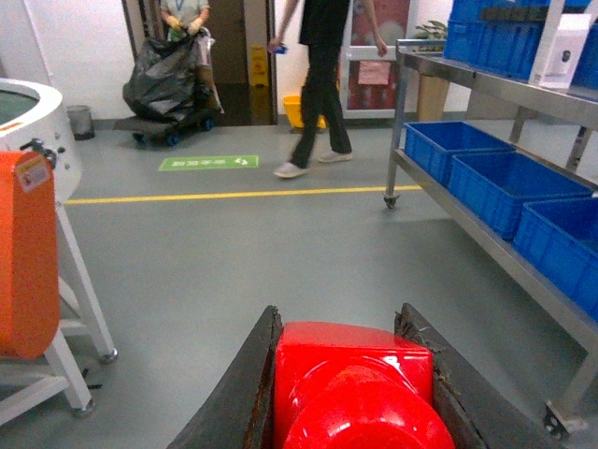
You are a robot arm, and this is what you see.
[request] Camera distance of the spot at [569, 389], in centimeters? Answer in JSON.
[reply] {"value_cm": 102.5}
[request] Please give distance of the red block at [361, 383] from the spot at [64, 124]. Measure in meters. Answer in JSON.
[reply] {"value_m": 1.338}
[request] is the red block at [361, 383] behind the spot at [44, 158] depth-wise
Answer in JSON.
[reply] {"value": false}
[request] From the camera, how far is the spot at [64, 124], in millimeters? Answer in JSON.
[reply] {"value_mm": 1128}
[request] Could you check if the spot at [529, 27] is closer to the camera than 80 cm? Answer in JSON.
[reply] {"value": false}
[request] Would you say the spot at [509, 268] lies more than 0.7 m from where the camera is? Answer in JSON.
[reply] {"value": true}
